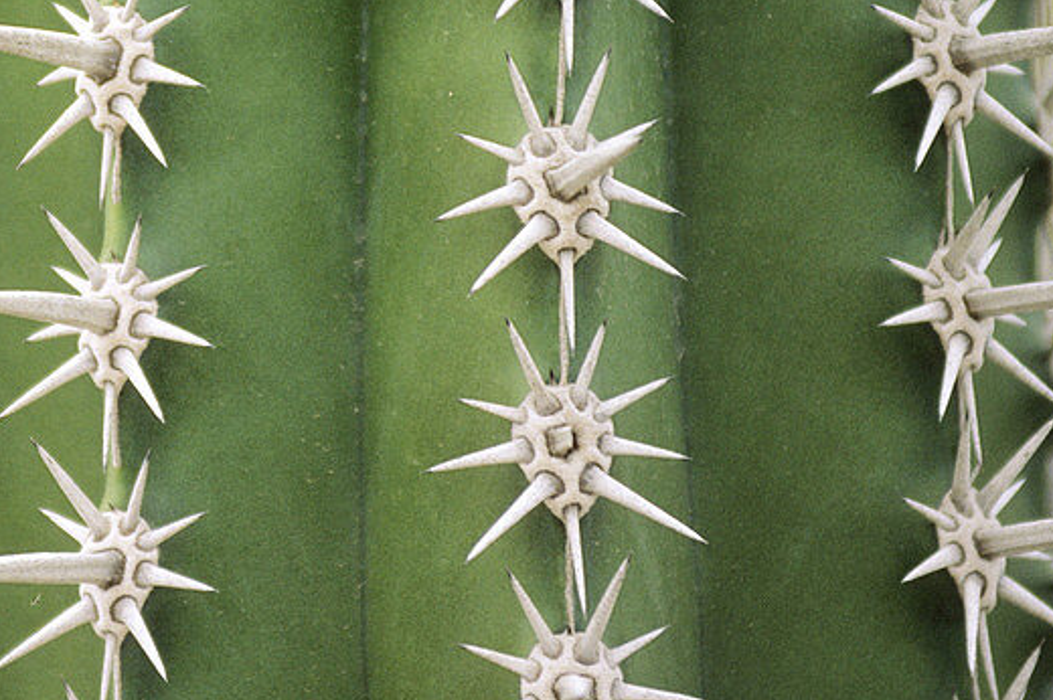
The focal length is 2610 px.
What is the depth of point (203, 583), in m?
0.29
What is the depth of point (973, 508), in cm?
29.7
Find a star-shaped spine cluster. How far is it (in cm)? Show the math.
Position in the image: (565, 454)
Opposite edges: (511, 320), (590, 599)
Span in pixels = √((590 − 511)² + (599 − 320)²) = 290 px
Actual span ≈ 3.1 cm
Depth = focal length × actual span / span in pixels = 2610 × 3.1 / 290 = 27.9 cm
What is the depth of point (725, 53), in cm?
29.7
